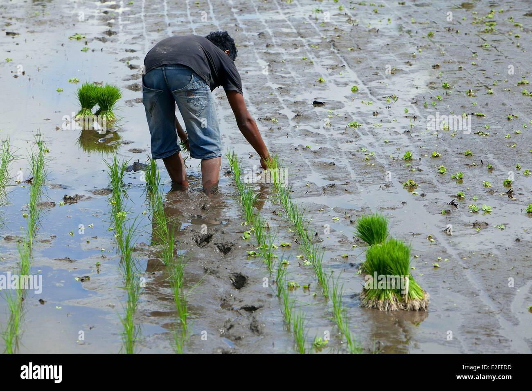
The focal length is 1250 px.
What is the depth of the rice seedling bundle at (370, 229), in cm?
864.1
